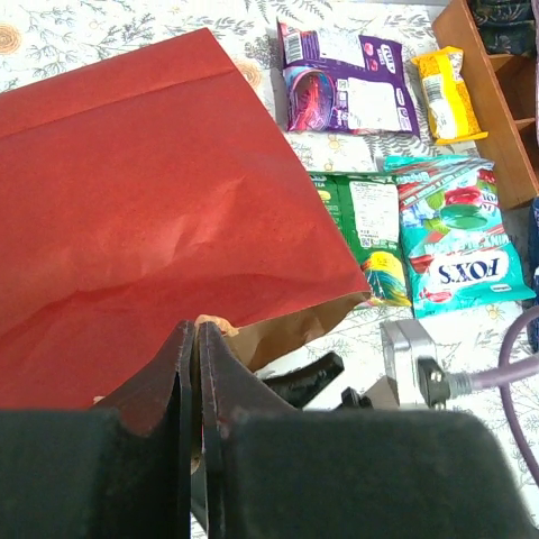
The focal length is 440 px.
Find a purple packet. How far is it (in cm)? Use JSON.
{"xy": [344, 78], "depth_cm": 48.2}
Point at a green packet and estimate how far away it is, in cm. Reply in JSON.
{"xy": [358, 199], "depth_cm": 44.9}
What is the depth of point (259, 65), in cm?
49.9
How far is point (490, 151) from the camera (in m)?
0.509
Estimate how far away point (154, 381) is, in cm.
9.3
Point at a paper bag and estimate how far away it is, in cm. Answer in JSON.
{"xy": [35, 229], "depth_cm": 23.2}
